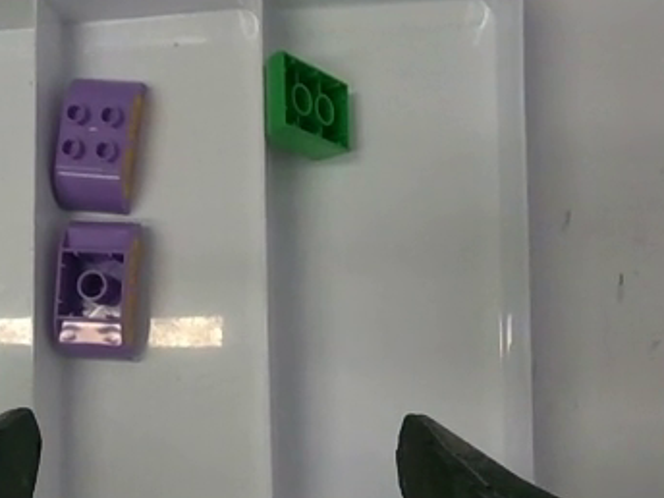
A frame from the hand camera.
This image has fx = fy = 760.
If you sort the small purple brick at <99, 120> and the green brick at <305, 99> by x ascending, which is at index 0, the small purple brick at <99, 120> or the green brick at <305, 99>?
The small purple brick.
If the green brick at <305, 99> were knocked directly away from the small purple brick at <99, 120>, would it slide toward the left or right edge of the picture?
Right.
